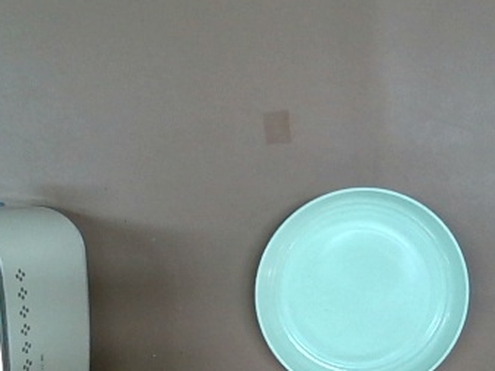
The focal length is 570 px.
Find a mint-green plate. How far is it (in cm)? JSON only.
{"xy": [362, 292], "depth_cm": 54.4}
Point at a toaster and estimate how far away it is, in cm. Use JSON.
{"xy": [19, 338], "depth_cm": 39.6}
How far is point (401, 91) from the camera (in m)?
0.527
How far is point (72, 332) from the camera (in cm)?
49.2
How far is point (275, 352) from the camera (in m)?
0.534
